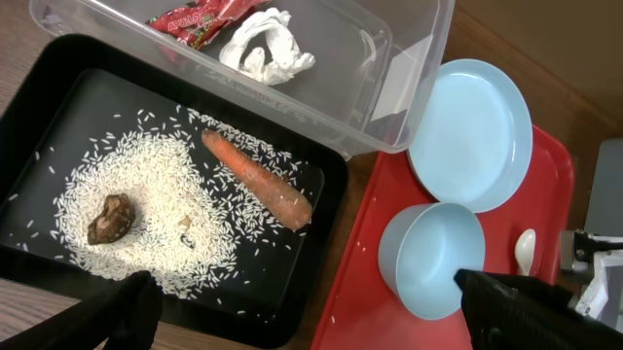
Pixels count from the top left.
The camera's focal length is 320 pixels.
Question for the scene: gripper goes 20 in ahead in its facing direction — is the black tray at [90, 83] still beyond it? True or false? False.
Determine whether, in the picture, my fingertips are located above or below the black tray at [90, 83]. Below.
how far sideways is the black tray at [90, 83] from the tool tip Left by 7.8 in.
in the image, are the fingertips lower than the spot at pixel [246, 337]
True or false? False.
